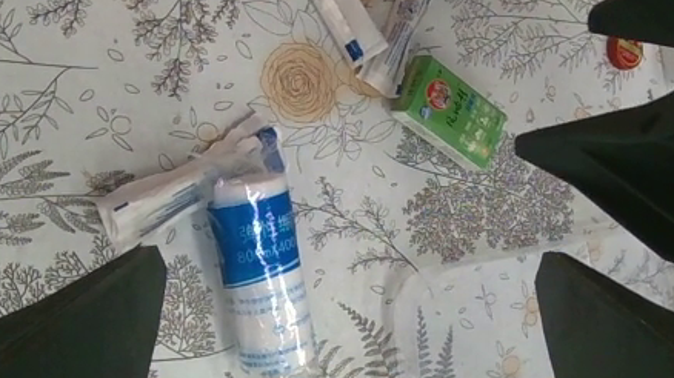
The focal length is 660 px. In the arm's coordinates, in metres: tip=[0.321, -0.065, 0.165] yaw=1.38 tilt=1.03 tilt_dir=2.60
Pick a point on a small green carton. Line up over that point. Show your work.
Small green carton: pixel (442, 108)
Going straight down, the gripper lands at: (176, 240)
Offset right in the picture ≈ 0.124 m
Offset up in the picture ≈ 0.065 m
Picture right, in the arm's axes = (cos(yaw), sin(yaw)) = (cos(1.38), sin(1.38)) = (0.190, 0.982)
Picture up, in the arm's axes = (-sin(yaw), cos(yaw)) = (-0.982, 0.190)
Move = offset right × picture right + offset up × picture up = 0.124 × (0.190, 0.982) + 0.065 × (-0.982, 0.190) = (-0.040, 0.134) m
New position = tip + move = (0.321, -0.065) + (-0.040, 0.134) = (0.281, 0.069) m
Distance to move = √((-0.040)² + 0.134²) = 0.140 m
Lined up already (within 0.02 m)? 0.140 ≥ 0.02, so no
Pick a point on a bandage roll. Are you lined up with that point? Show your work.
Bandage roll: pixel (251, 215)
Going straight down, the gripper lands at: (176, 240)
Offset right in the picture ≈ 0.020 m
Offset up in the picture ≈ 0.010 m
Picture right, in the arm's axes = (cos(yaw), sin(yaw)) = (cos(1.38), sin(1.38)) = (0.190, 0.982)
Picture up, in the arm's axes = (-sin(yaw), cos(yaw)) = (-0.982, 0.190)
Move = offset right × picture right + offset up × picture up = 0.020 × (0.190, 0.982) + 0.010 × (-0.982, 0.190) = (-0.006, 0.022) m
New position = tip + move = (0.321, -0.065) + (-0.006, 0.022) = (0.315, -0.043) m
Distance to move = √((-0.006)² + 0.022²) = 0.023 m
Lined up (within 0.02 m)? 0.023 ≥ 0.02, so no
